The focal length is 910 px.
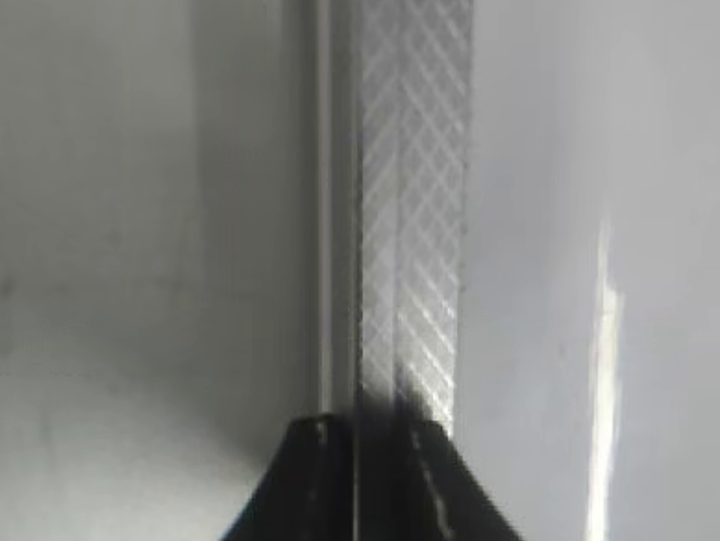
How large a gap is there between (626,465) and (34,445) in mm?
93

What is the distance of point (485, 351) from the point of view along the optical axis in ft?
0.442

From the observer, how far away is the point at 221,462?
0.132 meters

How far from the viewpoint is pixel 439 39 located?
10.8 cm

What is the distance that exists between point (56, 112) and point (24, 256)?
0.019 meters

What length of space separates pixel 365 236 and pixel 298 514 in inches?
1.36

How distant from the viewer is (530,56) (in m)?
0.123

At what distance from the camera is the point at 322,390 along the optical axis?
0.413 ft

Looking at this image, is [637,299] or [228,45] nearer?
[228,45]

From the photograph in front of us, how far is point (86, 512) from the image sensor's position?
0.420 feet

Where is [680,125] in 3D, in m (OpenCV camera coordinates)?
(0.047, -0.021, 0.135)

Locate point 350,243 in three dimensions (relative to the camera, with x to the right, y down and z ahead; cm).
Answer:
(-0.1, -0.3, 11.2)

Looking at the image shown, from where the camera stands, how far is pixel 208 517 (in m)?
0.136

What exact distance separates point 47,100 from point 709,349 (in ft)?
0.357

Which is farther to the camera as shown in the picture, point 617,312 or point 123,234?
point 617,312

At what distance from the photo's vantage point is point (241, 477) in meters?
0.134

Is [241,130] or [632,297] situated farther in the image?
[632,297]

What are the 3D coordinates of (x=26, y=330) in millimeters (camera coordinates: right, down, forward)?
(-43, 8, 116)

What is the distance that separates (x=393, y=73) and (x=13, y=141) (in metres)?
0.047

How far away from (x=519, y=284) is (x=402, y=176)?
0.105ft

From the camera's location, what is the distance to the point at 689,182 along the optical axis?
139mm
